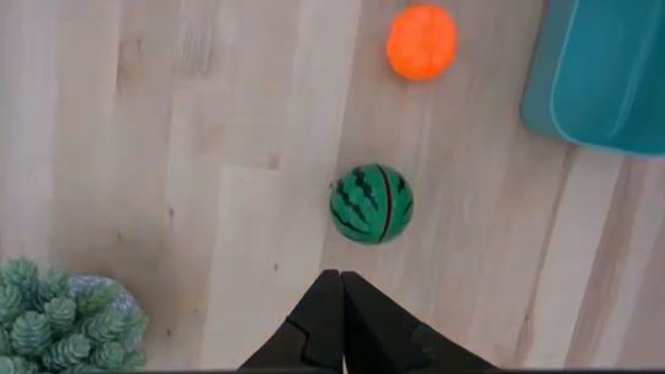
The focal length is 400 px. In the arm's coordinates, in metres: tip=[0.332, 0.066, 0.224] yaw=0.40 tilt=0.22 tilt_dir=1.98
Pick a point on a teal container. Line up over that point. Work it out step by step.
Teal container: pixel (615, 53)
Spot straight below the gripper: (321, 211)
Error right in the picture ≈ 0.234 m
Error up in the picture ≈ 0.126 m
Picture right, in the arm's axes = (cos(yaw), sin(yaw)) = (cos(0.40), sin(0.40)) = (0.921, 0.389)
Picture up, in the arm's axes = (-sin(yaw), cos(yaw)) = (-0.389, 0.921)
Move = error right × picture right + error up × picture up = 0.234 × (0.921, 0.389) + 0.126 × (-0.389, 0.921) = (0.167, 0.207) m
New position = tip + move = (0.332, 0.066) + (0.167, 0.207) = (0.499, 0.273) m
Length of the move = √(0.167² + 0.207²) = 0.266 m
Lined up to begin with (within 0.02 m)? 0.266 ≥ 0.02, so no
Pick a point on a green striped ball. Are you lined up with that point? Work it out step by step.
Green striped ball: pixel (371, 202)
Spot straight below the gripper: (321, 211)
Error right in the picture ≈ 0.033 m
Error up in the picture ≈ 0.012 m
Picture right, in the arm's axes = (cos(yaw), sin(yaw)) = (cos(0.40), sin(0.40)) = (0.921, 0.389)
Picture up, in the arm's axes = (-sin(yaw), cos(yaw)) = (-0.389, 0.921)
Move = error right × picture right + error up × picture up = 0.033 × (0.921, 0.389) + 0.012 × (-0.389, 0.921) = (0.026, 0.024) m
New position = tip + move = (0.332, 0.066) + (0.026, 0.024) = (0.358, 0.090) m
Length of the move = √(0.026² + 0.024²) = 0.035 m
Lined up (within 0.02 m)? 0.035 ≥ 0.02, so no
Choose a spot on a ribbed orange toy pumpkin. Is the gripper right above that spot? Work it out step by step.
Ribbed orange toy pumpkin: pixel (423, 38)
Spot straight below the gripper: (321, 211)
Error right in the picture ≈ 0.071 m
Error up in the picture ≈ 0.126 m
Picture right, in the arm's axes = (cos(yaw), sin(yaw)) = (cos(0.40), sin(0.40)) = (0.921, 0.389)
Picture up, in the arm's axes = (-sin(yaw), cos(yaw)) = (-0.389, 0.921)
Move = error right × picture right + error up × picture up = 0.071 × (0.921, 0.389) + 0.126 × (-0.389, 0.921) = (0.016, 0.144) m
New position = tip + move = (0.332, 0.066) + (0.016, 0.144) = (0.348, 0.210) m
Length of the move = √(0.016² + 0.144²) = 0.145 m
Lined up (within 0.02 m)? 0.145 ≥ 0.02, so no
